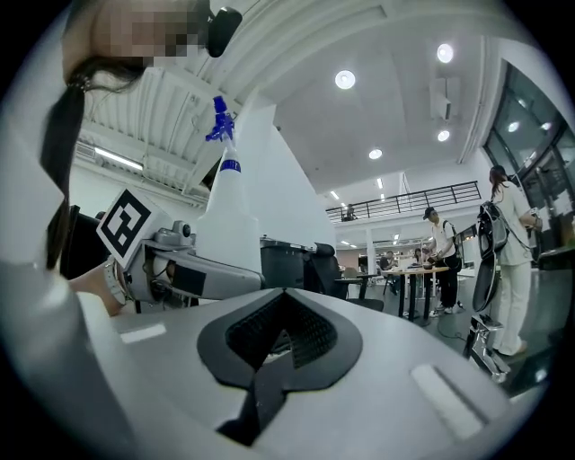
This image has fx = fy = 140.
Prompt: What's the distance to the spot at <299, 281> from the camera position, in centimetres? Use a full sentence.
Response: From the lens, the spot at <299, 281> is about 115.6 centimetres away.

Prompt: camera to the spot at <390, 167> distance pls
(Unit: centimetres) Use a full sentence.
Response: The spot at <390, 167> appears at a camera distance of 494.8 centimetres.

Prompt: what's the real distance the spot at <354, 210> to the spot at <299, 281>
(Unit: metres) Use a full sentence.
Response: The actual distance between the spot at <354, 210> and the spot at <299, 281> is close to 5.752 metres.

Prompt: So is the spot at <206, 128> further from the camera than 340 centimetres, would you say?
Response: Nope.

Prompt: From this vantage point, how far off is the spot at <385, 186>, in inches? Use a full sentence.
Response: The spot at <385, 186> has a depth from the camera of 229.3 inches.

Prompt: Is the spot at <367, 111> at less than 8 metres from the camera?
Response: Yep.

